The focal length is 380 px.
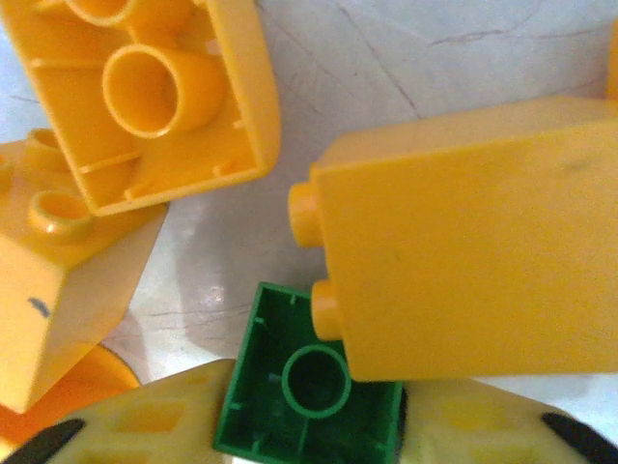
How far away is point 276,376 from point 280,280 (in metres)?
0.022

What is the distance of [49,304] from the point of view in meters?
0.060

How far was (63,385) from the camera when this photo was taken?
0.108m

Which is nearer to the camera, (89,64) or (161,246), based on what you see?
(89,64)

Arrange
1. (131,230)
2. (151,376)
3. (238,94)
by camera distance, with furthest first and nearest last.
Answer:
(151,376)
(131,230)
(238,94)

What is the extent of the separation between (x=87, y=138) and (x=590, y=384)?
0.112 metres

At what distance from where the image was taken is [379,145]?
53 millimetres

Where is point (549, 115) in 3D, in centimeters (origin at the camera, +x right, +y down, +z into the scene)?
(3.2, -1.5, 4.9)

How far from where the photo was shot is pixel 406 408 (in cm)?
7.2

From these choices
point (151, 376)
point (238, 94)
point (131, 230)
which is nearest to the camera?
point (238, 94)

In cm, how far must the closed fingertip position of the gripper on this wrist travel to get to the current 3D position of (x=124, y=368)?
5.4

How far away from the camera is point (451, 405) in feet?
0.227

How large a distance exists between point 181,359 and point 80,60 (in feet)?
0.246

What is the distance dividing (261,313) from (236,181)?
34 mm

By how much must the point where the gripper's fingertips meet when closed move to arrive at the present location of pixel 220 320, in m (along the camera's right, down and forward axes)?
(-0.023, -0.013, 0.002)

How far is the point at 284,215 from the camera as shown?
8.1 cm

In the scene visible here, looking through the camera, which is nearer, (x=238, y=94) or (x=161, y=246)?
(x=238, y=94)

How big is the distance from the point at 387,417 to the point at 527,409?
24 millimetres

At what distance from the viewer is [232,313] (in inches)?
3.69

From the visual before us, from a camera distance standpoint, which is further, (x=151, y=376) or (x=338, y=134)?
(x=151, y=376)

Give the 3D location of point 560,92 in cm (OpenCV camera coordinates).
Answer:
(4.3, -2.4, 6.4)

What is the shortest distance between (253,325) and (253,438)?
0.084 ft

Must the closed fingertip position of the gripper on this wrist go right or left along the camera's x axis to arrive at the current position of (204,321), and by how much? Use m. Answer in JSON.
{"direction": "left", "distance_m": 0.027}

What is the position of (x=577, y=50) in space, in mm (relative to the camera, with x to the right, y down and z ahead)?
(44, -30, 61)

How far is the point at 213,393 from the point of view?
72 millimetres

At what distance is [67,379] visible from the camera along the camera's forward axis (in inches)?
4.34
